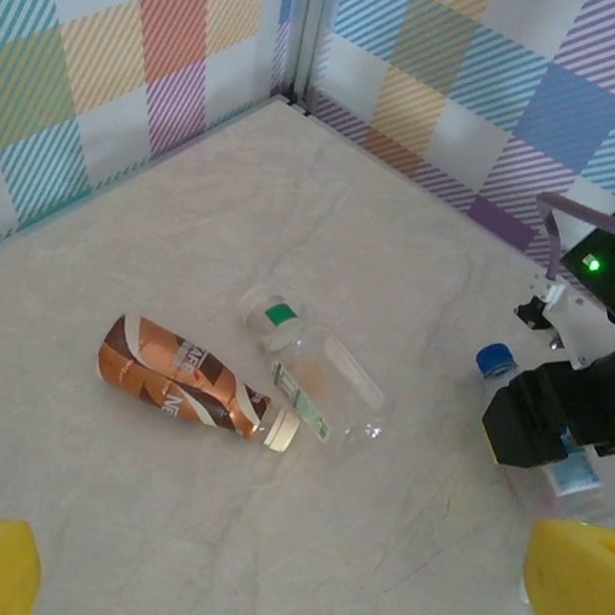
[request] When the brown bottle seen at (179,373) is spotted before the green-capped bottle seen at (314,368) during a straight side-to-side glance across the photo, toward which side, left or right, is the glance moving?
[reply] Right.
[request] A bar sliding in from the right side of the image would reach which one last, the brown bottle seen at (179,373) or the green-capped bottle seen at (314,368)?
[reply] The brown bottle.
